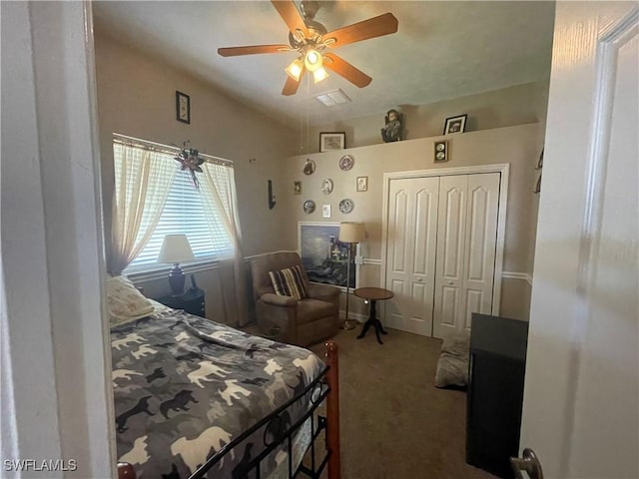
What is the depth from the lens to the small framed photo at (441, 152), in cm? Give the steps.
Opposite edges: (441, 140), (440, 162)
Physical size across the line of sight ≈ 25.4 cm
Apparent size = √((441 − 440)² + (162 − 140)²) = 22 px
Focal length ≈ 270 px
Distance from the camera = focal length × physical size / apparent size = 270 × 25.4 / 22 = 311.7 cm
